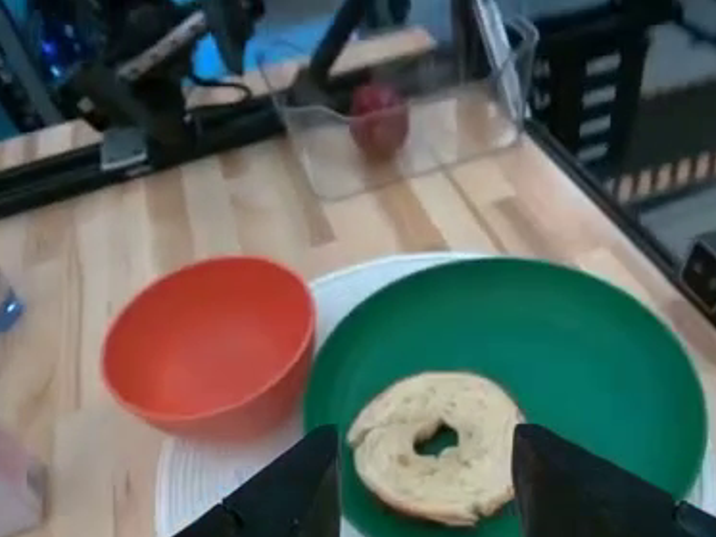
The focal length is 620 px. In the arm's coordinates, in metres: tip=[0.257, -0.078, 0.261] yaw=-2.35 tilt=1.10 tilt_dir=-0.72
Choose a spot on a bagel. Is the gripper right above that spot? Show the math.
Bagel: pixel (448, 490)
Where the gripper would land: below the image
Error right in the image ~ 0.006 m
Error up in the image ~ 0.129 m
Image right, in the arm's axes = (cos(yaw), sin(yaw)) = (cos(-2.35), sin(-2.35)) = (-0.703, -0.711)
Image up, in the arm's axes = (-sin(yaw), cos(yaw)) = (0.711, -0.703)
Move = error right * image right + error up * image up = 0.006 * (-0.703, -0.711) + 0.129 * (0.711, -0.703) = (0.088, -0.095) m
Goal = tip + move = (0.257, -0.078) + (0.088, -0.095) = (0.345, -0.173) m
Distance to move = sqrt(0.088**2 + (-0.095)**2) = 0.129 m
Lined up (within 0.02 m)? 0.129 >= 0.02, so no
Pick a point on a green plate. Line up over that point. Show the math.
Green plate: pixel (507, 319)
Where the gripper would land: below the image
Error right in the image ~ 0.063 m
Error up in the image ~ 0.278 m
Image right, in the arm's axes = (cos(yaw), sin(yaw)) = (cos(-2.35), sin(-2.35)) = (-0.703, -0.711)
Image up, in the arm's axes = (-sin(yaw), cos(yaw)) = (0.711, -0.703)
Move = error right * image right + error up * image up = 0.063 * (-0.703, -0.711) + 0.278 * (0.711, -0.703) = (0.153, -0.240) m
Goal = tip + move = (0.257, -0.078) + (0.153, -0.240) = (0.410, -0.318) m
Distance to move = sqrt(0.153**2 + (-0.240)**2) = 0.285 m
Lined up already (within 0.02 m)? 0.285 >= 0.02, so no
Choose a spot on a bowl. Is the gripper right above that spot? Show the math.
Bowl: pixel (208, 342)
Where the gripper would land: below the image
Error right in the image ~ -0.169 m
Error up in the image ~ 0.270 m
Image right, in the arm's axes = (cos(yaw), sin(yaw)) = (cos(-2.35), sin(-2.35)) = (-0.703, -0.711)
Image up, in the arm's axes = (-sin(yaw), cos(yaw)) = (0.711, -0.703)
Move = error right * image right + error up * image up = -0.169 * (-0.703, -0.711) + 0.270 * (0.711, -0.703) = (0.311, -0.070) m
Goal = tip + move = (0.257, -0.078) + (0.311, -0.070) = (0.568, -0.148) m
Distance to move = sqrt(0.311**2 + (-0.070)**2) = 0.319 m
Lined up (within 0.02 m)? 0.319 >= 0.02, so no
